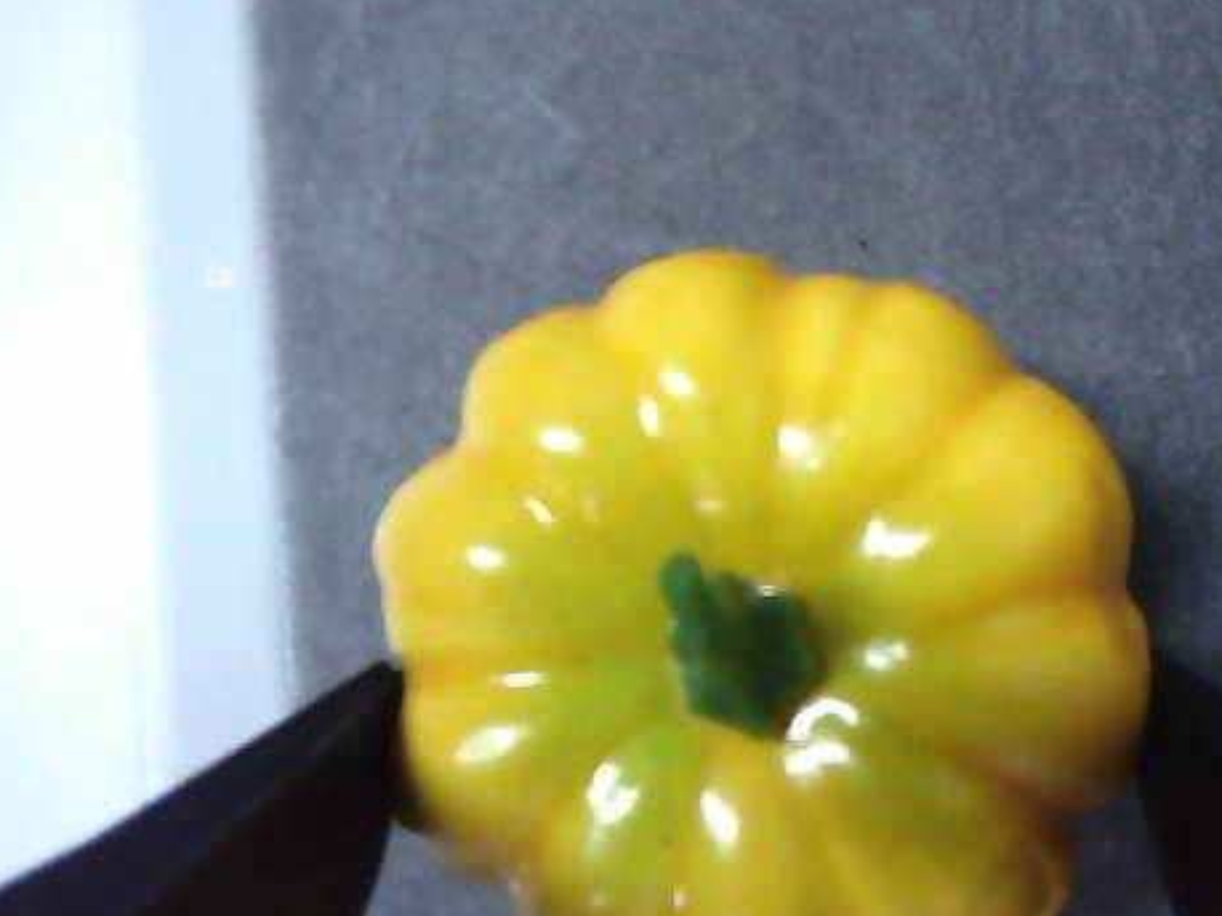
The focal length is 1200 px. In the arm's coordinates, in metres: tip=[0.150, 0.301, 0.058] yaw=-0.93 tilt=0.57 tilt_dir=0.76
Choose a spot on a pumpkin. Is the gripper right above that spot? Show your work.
Pumpkin: at (760, 643)
Where the gripper would land: (773, 699)
Gap right in the image ≈ 0.000 m
Gap up in the image ≈ 0.005 m
Image right, in the arm's axes = (cos(yaw), sin(yaw)) = (cos(-0.93), sin(-0.93)) = (0.598, -0.802)
Image up, in the arm's axes = (-sin(yaw), cos(yaw)) = (0.802, 0.598)
Move = gap right × image right + gap up × image up = 0.000 × (0.598, -0.802) + 0.005 × (0.802, 0.598) = (0.004, 0.003) m
Goal = tip + move = (0.150, 0.301) + (0.004, 0.003) = (0.154, 0.304) m
Length of the move = √(0.004² + 0.003²) = 0.005 m
Lined up (within 0.02 m)? 0.005 < 0.02, so yes
